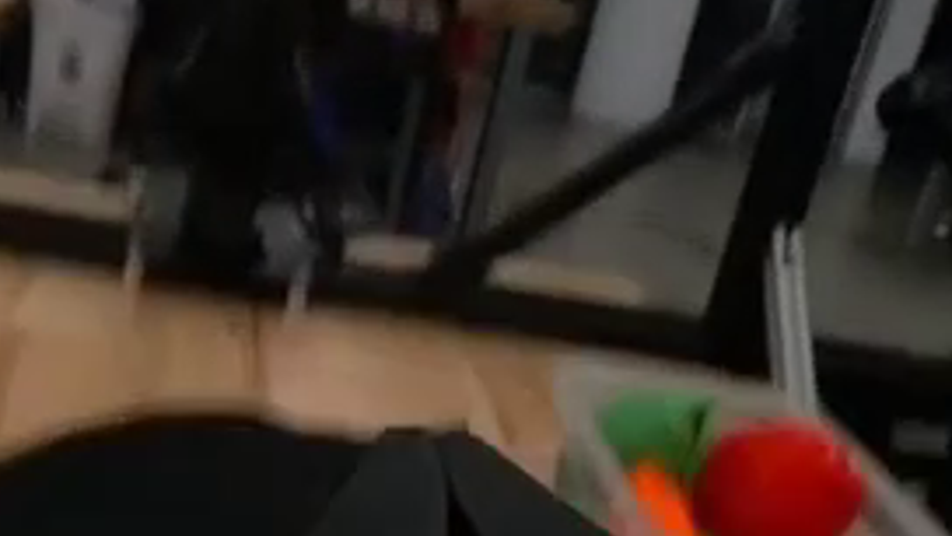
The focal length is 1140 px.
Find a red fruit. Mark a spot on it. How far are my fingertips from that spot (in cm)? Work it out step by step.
Where the fingertips would meet: pixel (441, 498), depth ≈ 11.0 cm
Red fruit: pixel (775, 485), depth ≈ 43.4 cm
Ahead = object depth − fingertip depth = 43.4 − 11.0 = 32.4 cm
Right of the fingertips ≈ 15.8 cm
Down from the fingertips ≈ 5.2 cm
Total distance = √(ahead² + right² + down²) = √(32.4² + 15.8² + 5.2²) = 36.4 cm
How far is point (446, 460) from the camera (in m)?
0.10
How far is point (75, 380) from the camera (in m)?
0.59
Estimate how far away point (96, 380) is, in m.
0.59
